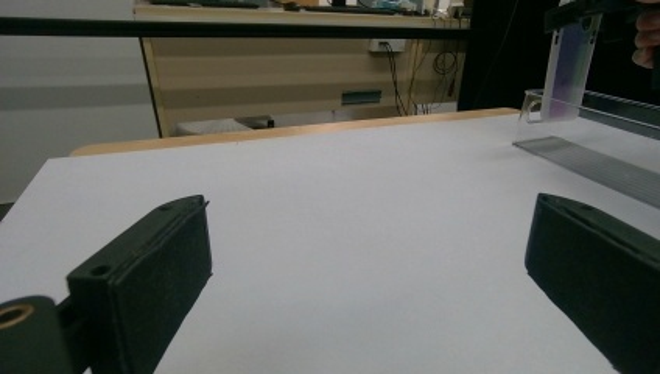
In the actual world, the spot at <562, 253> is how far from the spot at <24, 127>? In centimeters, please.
158.7 cm

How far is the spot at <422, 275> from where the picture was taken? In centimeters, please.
23.3 cm

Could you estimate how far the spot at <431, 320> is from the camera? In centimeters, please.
20.0 cm

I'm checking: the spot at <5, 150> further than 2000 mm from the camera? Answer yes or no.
no

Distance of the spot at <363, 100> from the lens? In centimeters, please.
167.3 cm

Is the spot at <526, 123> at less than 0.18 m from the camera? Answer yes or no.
no

